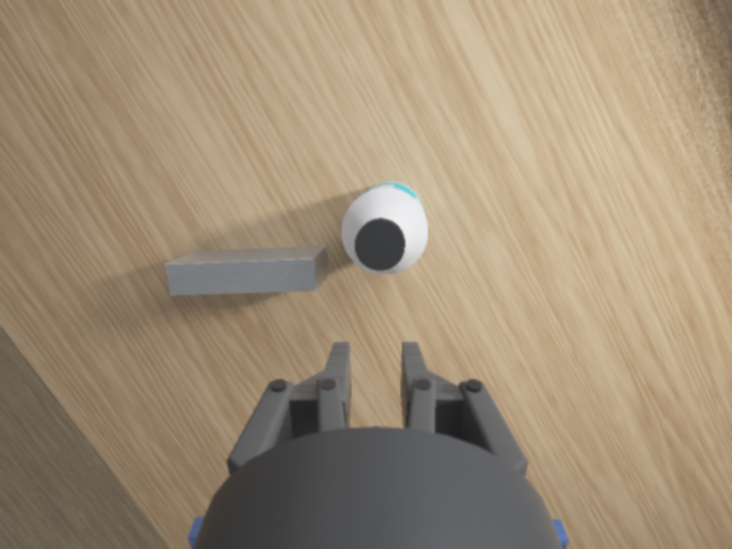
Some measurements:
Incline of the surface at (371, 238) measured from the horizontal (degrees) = 0 deg
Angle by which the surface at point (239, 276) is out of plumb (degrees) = 90 deg
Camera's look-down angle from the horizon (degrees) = 75 deg
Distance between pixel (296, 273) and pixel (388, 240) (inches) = 5.4 in
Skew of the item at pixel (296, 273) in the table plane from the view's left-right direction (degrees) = 3 deg
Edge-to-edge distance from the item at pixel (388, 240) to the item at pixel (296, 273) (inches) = 1.5 in
